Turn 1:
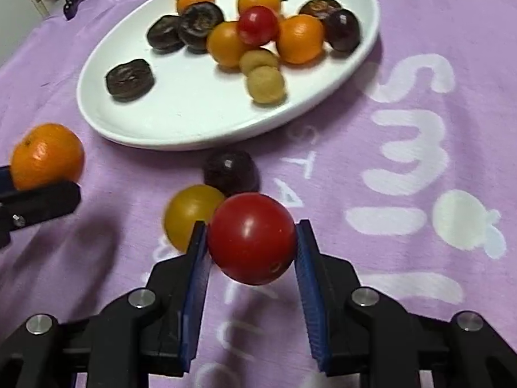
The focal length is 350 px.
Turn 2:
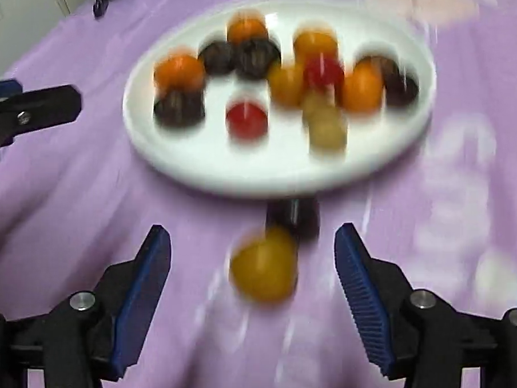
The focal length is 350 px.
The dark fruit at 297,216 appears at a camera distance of 18.9 cm.
